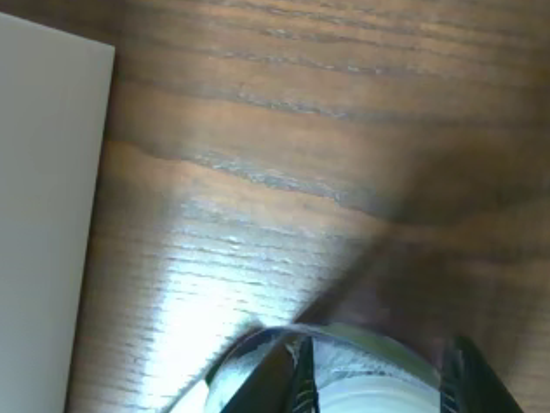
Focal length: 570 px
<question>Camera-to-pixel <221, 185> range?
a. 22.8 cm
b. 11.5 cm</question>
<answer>a.</answer>
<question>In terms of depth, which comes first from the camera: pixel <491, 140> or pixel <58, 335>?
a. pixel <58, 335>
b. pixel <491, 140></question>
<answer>b.</answer>
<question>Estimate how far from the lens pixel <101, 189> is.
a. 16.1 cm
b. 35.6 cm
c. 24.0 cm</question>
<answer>c.</answer>
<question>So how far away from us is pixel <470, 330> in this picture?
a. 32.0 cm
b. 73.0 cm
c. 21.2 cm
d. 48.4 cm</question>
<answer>c.</answer>
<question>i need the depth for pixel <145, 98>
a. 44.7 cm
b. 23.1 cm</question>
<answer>b.</answer>
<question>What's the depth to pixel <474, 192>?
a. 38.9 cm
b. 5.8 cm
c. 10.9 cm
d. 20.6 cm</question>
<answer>d.</answer>
